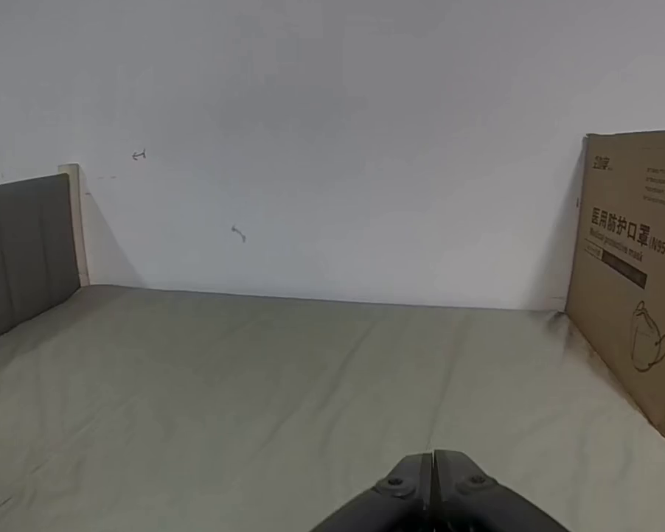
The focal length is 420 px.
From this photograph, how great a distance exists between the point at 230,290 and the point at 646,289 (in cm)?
105.8

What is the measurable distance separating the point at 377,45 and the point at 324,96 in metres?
0.187

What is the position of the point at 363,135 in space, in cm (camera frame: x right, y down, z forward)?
(7.0, -33.0, 103.5)

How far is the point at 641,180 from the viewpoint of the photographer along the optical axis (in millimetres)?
640

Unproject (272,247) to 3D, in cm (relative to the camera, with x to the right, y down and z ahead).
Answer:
(-16.7, -4.9, 115.9)

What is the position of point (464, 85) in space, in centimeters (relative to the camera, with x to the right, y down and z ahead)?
(31.2, -45.8, 95.2)

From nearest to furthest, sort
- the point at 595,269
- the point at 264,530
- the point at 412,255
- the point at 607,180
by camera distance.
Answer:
1. the point at 264,530
2. the point at 607,180
3. the point at 595,269
4. the point at 412,255

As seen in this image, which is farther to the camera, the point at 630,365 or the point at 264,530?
the point at 630,365

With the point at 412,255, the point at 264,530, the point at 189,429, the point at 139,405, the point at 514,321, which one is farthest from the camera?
the point at 412,255

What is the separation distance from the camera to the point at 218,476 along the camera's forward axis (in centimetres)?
49.8

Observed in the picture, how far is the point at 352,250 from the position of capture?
1.118 meters

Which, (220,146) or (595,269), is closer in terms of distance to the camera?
(595,269)

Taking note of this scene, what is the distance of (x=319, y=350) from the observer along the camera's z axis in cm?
84.6

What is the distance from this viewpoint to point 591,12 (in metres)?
0.818

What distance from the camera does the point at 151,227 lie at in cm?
121.8

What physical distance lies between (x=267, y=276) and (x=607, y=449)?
940 millimetres

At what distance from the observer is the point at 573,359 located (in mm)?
754

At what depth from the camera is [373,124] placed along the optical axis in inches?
40.30

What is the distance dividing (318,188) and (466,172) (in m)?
0.384

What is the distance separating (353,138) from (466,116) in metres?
0.291

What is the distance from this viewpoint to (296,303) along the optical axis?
3.636 ft

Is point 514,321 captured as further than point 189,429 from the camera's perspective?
Yes

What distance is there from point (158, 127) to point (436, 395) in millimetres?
1034
